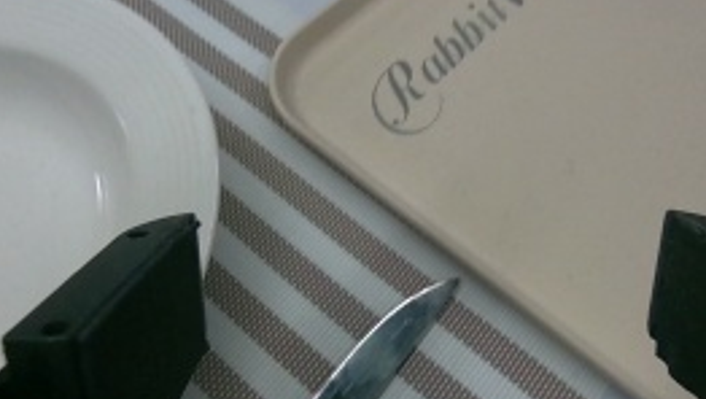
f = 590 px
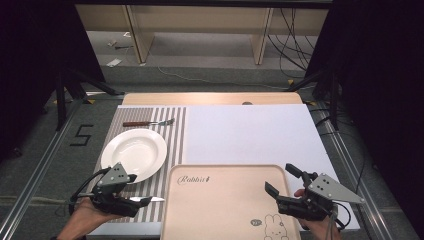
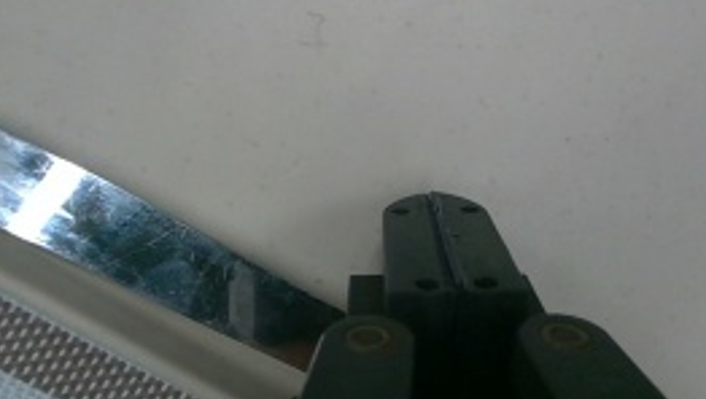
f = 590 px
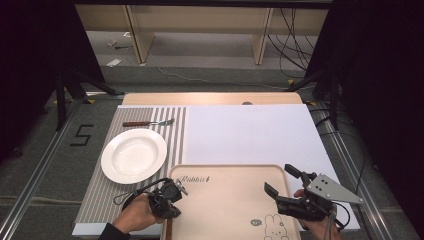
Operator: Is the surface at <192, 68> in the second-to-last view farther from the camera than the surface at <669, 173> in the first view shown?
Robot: no
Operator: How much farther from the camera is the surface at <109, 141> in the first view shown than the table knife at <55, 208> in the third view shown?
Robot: 112 mm
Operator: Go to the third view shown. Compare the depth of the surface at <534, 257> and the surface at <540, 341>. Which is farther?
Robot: the surface at <534, 257>
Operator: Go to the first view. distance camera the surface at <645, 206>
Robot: 217 mm
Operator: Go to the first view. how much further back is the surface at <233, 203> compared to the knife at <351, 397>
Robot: 36 mm
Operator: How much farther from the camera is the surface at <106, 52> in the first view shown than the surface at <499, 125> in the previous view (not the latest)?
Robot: 108 mm
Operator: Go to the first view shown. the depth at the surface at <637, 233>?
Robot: 212 mm
